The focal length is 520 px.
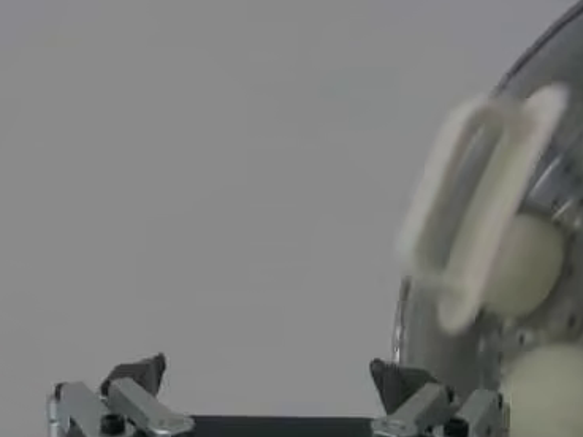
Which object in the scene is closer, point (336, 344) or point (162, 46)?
point (162, 46)

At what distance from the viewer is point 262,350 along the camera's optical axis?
0.65 m

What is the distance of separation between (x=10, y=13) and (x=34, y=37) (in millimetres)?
37

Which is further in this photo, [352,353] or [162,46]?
[352,353]

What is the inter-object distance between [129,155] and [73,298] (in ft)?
0.62

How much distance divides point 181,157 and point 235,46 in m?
0.14

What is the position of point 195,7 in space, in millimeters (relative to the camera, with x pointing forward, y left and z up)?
(590, 110, 238)

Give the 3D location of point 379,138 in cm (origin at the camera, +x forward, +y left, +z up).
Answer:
(62.9, -10.1, 9.3)

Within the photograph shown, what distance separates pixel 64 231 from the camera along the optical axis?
1.998 ft

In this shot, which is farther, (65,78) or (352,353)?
(352,353)

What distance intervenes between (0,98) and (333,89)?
387 millimetres

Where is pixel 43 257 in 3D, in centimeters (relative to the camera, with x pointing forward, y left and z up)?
(61.0, 30.3, -4.7)

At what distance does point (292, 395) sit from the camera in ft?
2.16

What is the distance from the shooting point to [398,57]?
0.62 metres

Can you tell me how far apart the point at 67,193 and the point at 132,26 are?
0.684 feet

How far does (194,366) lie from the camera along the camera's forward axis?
2.116 feet

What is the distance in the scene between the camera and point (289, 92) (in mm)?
611

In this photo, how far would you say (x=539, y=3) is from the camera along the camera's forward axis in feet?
2.04

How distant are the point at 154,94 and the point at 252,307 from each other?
28.1cm

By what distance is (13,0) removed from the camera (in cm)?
57.5

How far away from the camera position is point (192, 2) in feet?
1.93
